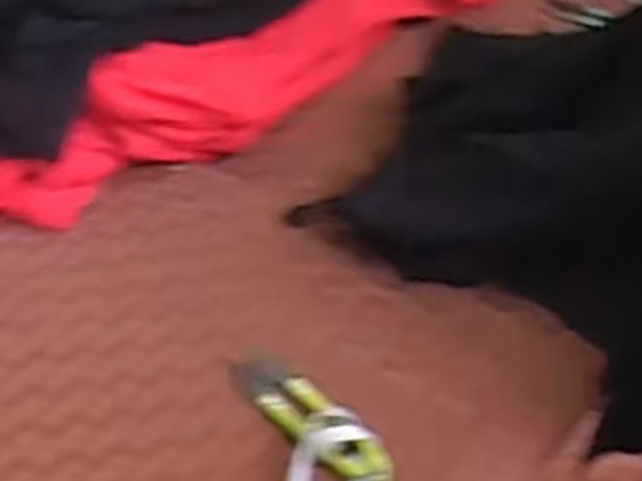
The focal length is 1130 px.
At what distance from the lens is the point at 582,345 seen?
55.6 cm

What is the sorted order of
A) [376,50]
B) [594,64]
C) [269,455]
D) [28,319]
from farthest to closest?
[376,50]
[594,64]
[28,319]
[269,455]

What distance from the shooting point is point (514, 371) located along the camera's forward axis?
52.3 cm

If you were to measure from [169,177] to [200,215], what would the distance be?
0.130ft

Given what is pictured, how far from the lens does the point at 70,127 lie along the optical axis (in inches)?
23.36

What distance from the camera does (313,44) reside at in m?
0.717

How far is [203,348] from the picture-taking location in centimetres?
53.7

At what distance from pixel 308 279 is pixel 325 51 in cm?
20.6

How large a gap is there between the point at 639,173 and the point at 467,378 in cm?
13.5

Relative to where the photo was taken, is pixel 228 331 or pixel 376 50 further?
pixel 376 50

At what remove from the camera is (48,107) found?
589 mm

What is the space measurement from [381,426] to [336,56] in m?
0.303

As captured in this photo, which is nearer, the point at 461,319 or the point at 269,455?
the point at 269,455

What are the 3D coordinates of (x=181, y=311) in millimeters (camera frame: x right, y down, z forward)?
(-67, 34, 554)

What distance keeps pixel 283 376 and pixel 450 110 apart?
0.214 metres

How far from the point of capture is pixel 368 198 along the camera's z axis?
0.580 metres

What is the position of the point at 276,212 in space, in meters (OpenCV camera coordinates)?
(-0.024, -0.015, 0.613)

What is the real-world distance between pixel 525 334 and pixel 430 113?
0.583 ft

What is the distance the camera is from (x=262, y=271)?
0.576m

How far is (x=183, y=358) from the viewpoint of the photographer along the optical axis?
533mm

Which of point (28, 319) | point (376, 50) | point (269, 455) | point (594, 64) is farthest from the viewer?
point (376, 50)

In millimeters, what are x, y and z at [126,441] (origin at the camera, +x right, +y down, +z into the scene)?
(-84, 87, 497)

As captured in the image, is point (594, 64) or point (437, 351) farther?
point (594, 64)
